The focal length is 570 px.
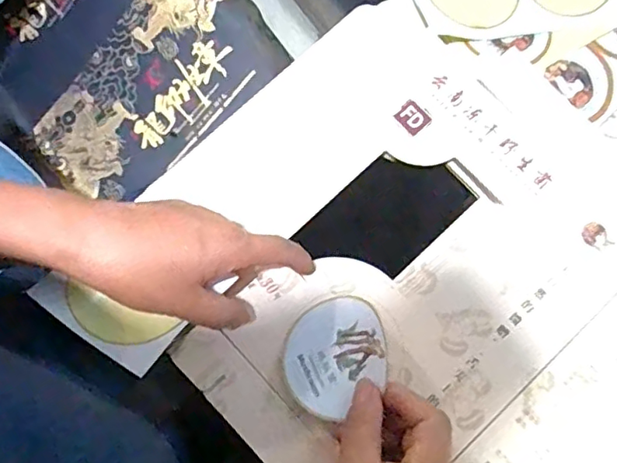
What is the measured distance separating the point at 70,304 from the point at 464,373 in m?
0.253

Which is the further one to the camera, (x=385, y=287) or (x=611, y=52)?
(x=611, y=52)

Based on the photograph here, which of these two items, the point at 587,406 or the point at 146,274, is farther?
the point at 587,406

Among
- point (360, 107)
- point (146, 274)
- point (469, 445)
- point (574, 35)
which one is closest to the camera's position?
point (146, 274)

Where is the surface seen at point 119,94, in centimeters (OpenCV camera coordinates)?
(-28.3, -20.5, 85.7)

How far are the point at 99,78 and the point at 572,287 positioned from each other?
0.727 metres

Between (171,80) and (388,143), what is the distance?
1.748ft

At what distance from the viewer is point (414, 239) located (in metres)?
0.432

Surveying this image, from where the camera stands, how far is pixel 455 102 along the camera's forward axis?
41.1cm

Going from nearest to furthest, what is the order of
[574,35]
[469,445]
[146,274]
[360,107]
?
[146,274] < [469,445] < [360,107] < [574,35]

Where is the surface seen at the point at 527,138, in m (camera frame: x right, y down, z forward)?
(0.156, -0.066, 0.407)

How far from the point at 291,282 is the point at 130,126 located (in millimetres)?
566

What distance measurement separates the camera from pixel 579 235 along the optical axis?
394 millimetres

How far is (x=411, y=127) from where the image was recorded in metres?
0.409

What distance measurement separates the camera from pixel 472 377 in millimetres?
377

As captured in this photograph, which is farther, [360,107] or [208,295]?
[360,107]

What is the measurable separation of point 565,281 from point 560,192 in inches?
2.46

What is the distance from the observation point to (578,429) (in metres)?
0.369

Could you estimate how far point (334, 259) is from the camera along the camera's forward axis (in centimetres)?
40.3

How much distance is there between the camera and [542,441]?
0.366m

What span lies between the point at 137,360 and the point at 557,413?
270mm

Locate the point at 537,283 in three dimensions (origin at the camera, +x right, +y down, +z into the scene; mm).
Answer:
(155, 35, 387)

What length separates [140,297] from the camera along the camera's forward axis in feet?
1.065
